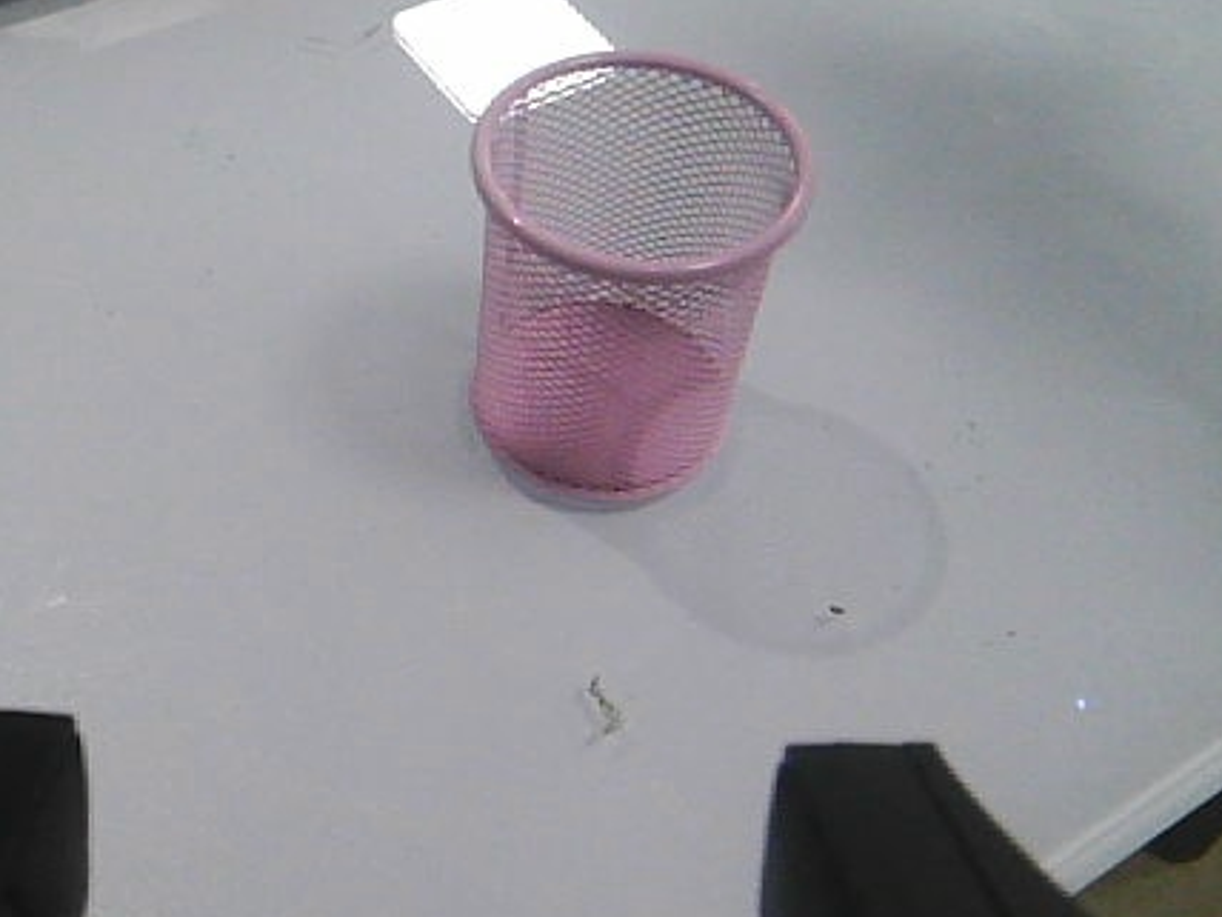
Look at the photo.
Measured across, the pink holder comes to 0.073 m.
The longest side of the pink holder is approximately 0.125 m.
From where the picture was taken, the pink holder is about 0.411 m away.
